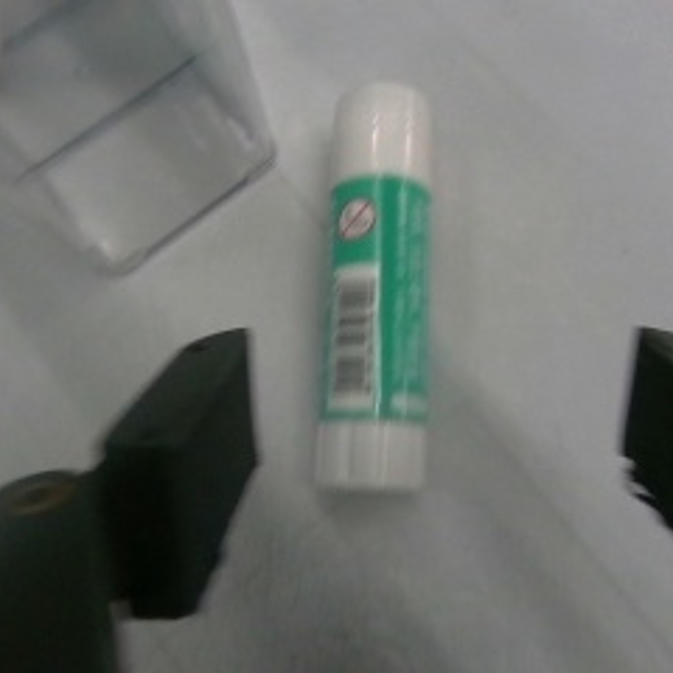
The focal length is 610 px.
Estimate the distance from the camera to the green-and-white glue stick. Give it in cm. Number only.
13.7

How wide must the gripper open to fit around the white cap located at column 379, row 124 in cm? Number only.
2.4

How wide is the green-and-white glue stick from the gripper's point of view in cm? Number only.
2.3

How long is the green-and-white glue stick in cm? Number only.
9.9

